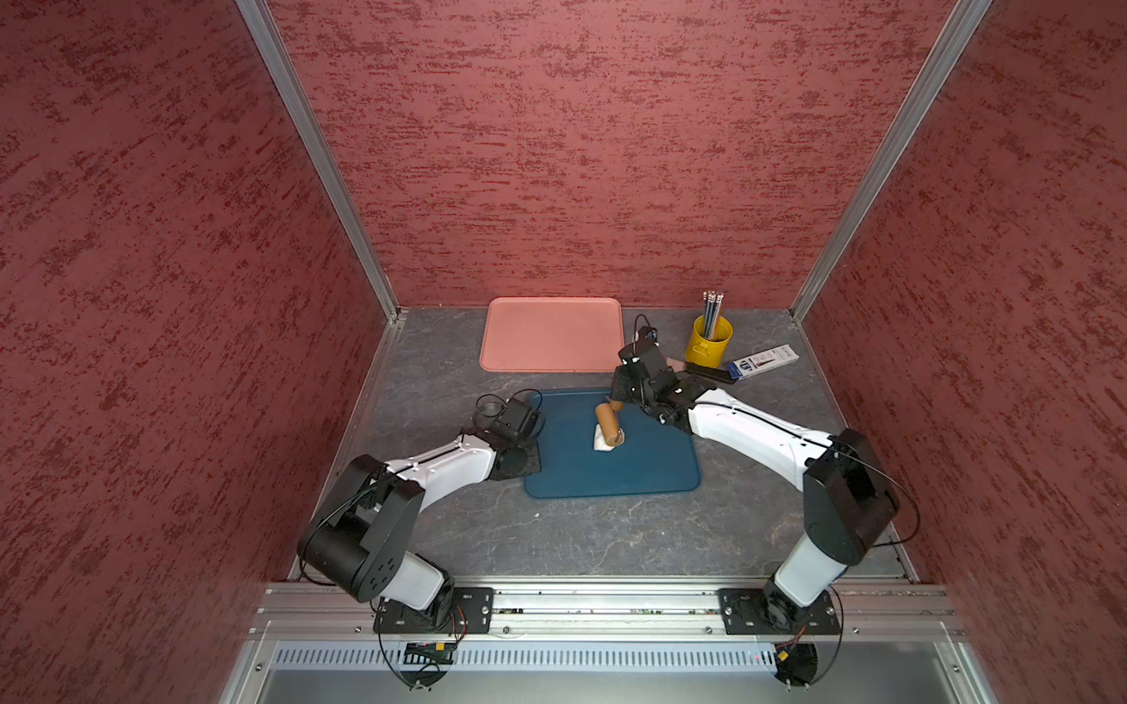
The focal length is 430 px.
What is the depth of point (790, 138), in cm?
89.2
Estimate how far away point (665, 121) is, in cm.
85.7
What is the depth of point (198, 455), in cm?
63.1
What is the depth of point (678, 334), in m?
1.19
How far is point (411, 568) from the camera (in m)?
0.56
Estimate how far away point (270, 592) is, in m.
0.78
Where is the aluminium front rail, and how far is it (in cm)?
(883, 613), 77.1 cm
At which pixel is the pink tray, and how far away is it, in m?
(528, 334), 1.176 m
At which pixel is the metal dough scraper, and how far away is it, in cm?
(696, 369), 107.8 cm
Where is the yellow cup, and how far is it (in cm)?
(701, 351), 104.2 cm
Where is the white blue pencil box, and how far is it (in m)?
(745, 366), 1.095 m
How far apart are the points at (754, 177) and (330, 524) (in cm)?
101.2
